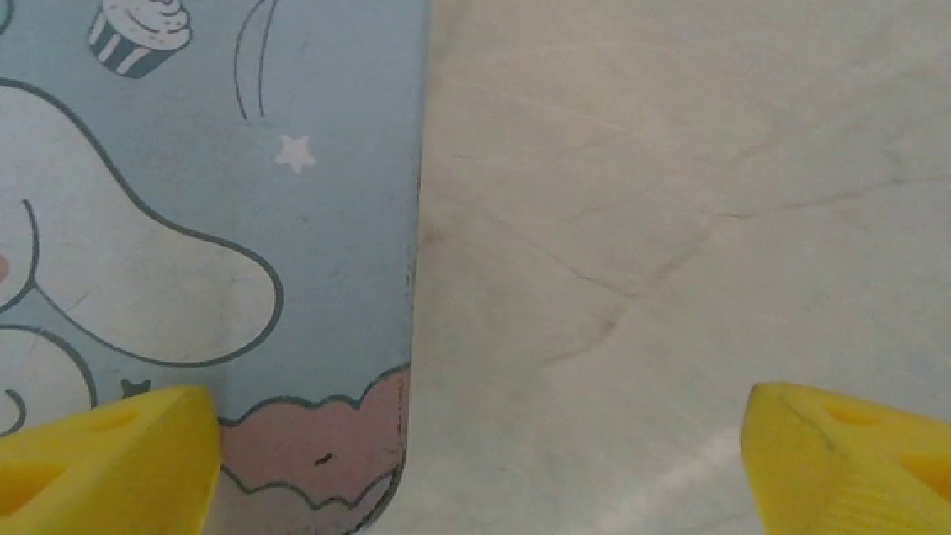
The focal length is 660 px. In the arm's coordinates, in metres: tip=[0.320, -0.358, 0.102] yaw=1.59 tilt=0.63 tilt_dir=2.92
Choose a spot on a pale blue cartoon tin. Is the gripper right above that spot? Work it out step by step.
Pale blue cartoon tin: pixel (182, 101)
Going straight down, the gripper lands at: (423, 352)
Offset right in the image ≈ -0.044 m
Offset up in the image ≈ 0.046 m
Image right, in the arm's axes = (cos(yaw), sin(yaw)) = (cos(1.59), sin(1.59)) = (-0.019, 1.000)
Image up, in the arm's axes = (-sin(yaw), cos(yaw)) = (-1.000, -0.019)
Move = offset right × image right + offset up × image up = -0.044 × (-0.019, 1.000) + 0.046 × (-1.000, -0.019) = (-0.045, -0.045) m
New position = tip + move = (0.320, -0.358) + (-0.045, -0.045) = (0.275, -0.403) m
Distance to move = √((-0.045)² + (-0.045)²) = 0.064 m
Lined up (within 0.02 m)? 0.064 ≥ 0.02, so no
